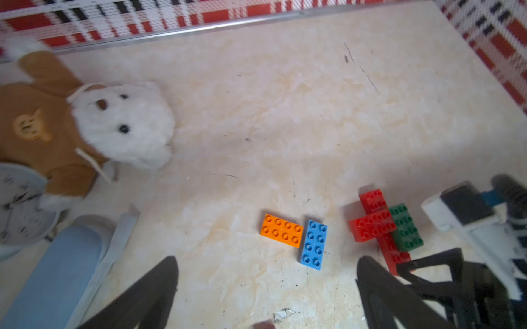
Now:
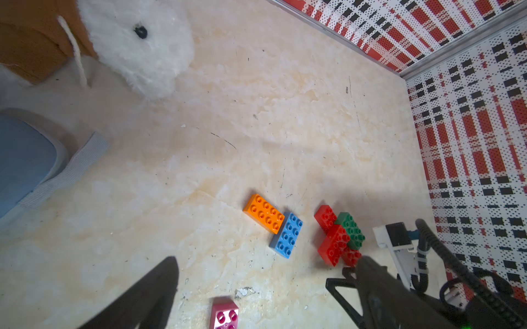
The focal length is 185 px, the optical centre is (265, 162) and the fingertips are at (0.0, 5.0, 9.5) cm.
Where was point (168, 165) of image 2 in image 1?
[184, 216]
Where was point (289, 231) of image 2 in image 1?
[313, 240]
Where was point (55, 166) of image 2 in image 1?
[103, 248]
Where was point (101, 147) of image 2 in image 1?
[131, 222]
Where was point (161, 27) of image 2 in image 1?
[136, 116]
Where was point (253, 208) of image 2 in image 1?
[265, 229]
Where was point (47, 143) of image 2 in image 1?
[93, 234]
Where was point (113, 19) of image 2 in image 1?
[102, 132]
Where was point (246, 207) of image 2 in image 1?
[260, 230]
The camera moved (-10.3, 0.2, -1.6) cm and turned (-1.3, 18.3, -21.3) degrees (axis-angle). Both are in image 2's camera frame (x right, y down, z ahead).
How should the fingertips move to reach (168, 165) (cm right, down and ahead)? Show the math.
In image 1: (184, 216)
Lens distortion: small
With the camera's turn undone = (184, 216) rotated by (1.3, -18.3, 21.3) degrees = (82, 171)
Disparity in x = 82 - 168 = -86 px
Pixels from centre = 82 - 265 = -183 px
Depth = (focal length · move right - pixels from centre · move ahead) / disparity = (185 · (-10.3) - (-183) · (-1.6)) / (-86) = (-1905.5 - 292.8) / (-86) = -2198.3 / (-86) = 25.6 cm
Right of the camera = (x - centre x) · depth / focal length = (168 - 265) · 25.6 / 185 = -13.4 cm
Down from the camera = (y - centre y) · depth / focal length = (165 - 162) · 25.6 / 185 = 0.4 cm
From the fingertips = (right, down, depth) - fingertips = (-13.4, 0.4, 25.6) - (0.0, 5.0, 9.5) = (-13.4, -4.6, 16.1) cm
Between the fingers? no
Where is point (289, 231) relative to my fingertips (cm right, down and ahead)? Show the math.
In image 1: (313, 240)
Lens distortion: small
With the camera's turn undone = (313, 240) rotated by (1.3, -18.3, 21.3) degrees = (224, 236)
Disparity in x = 224 - 289 = -65 px
Pixels from centre = 224 - 265 = -41 px
Depth = (focal length · move right - pixels from centre · move ahead) / disparity = (185 · (-10.3) - (-41) · (-1.6)) / (-65) = (-1905.5 - 65.6) / (-65) = -1971.1 / (-65) = 30.3 cm
Right of the camera ≈ 4.1 cm
Down from the camera ≈ 10.6 cm
From the fingertips = (right, down, depth) - fingertips = (4.1, 10.6, 30.3) - (0.0, 5.0, 9.5) = (4.1, 5.6, 20.8) cm
Between the fingers? no
